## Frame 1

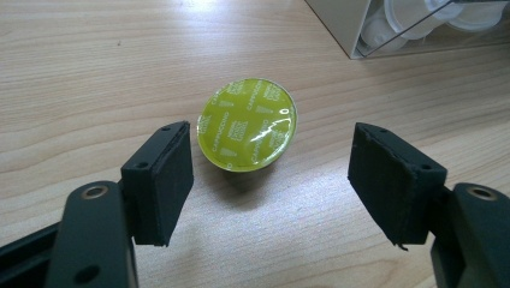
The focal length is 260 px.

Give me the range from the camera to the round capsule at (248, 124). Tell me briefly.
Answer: Somewhere near 12.7 cm.
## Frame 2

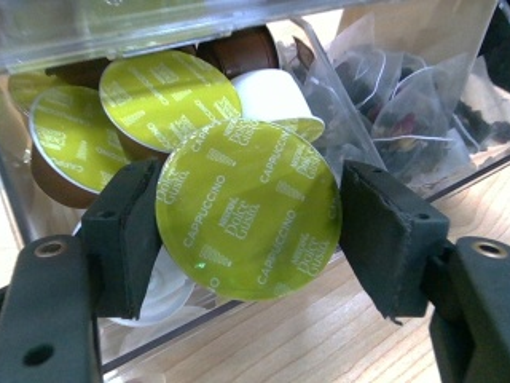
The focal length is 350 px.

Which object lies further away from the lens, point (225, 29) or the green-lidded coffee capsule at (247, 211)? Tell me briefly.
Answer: I'd go with point (225, 29).
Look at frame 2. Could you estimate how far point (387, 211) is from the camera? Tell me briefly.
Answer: Approximately 7.9 cm.
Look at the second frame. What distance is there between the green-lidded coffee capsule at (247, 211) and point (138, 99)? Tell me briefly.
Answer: Estimated: 6.4 cm.
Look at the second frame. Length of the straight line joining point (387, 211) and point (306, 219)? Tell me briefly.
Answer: Close to 1.9 cm.
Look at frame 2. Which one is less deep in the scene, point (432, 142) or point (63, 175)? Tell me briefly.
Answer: Point (63, 175), by the look of it.
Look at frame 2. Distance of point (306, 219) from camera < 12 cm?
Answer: Yes
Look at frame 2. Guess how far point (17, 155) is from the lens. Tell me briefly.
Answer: That's 11.0 cm.
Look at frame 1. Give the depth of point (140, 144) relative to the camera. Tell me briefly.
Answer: About 15.8 cm.
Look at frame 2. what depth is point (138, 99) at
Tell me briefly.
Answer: The camera is 11.9 cm from point (138, 99).
